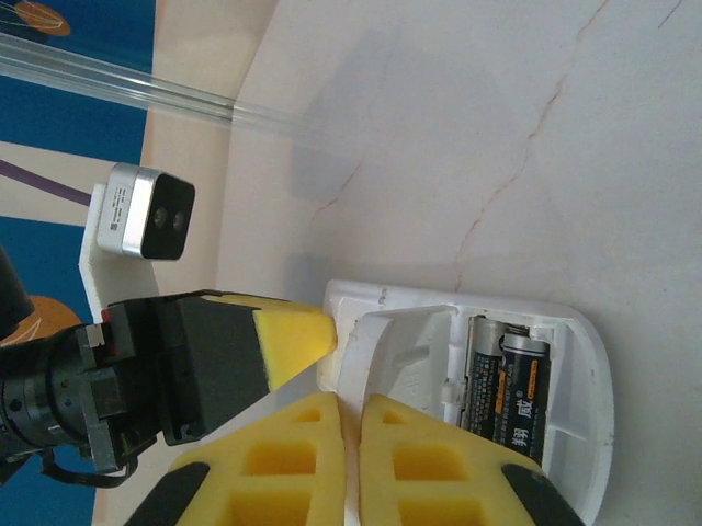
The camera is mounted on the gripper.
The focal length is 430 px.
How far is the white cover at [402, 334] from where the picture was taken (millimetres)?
108 millimetres

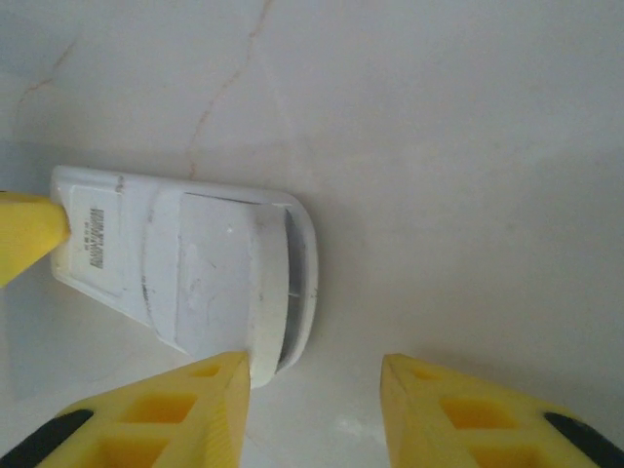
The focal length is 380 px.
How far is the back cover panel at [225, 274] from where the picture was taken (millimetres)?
105 millimetres

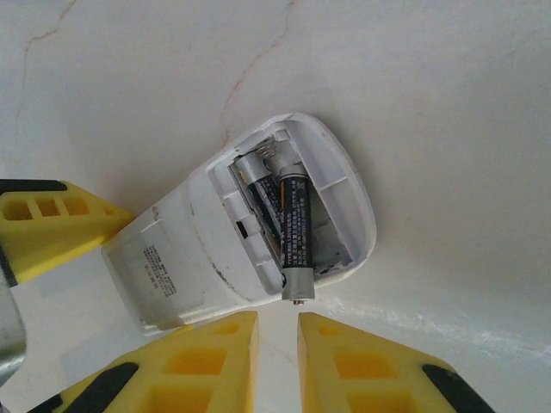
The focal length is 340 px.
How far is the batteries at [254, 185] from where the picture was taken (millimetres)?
112 millimetres

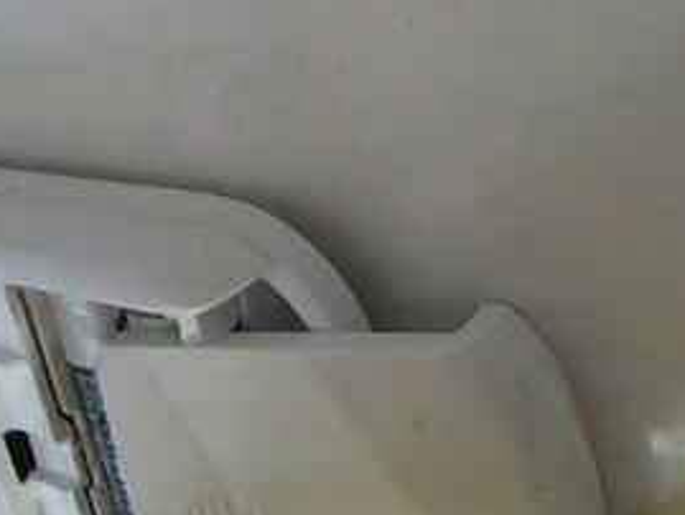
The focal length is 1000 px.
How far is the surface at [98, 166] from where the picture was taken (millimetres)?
107 millimetres

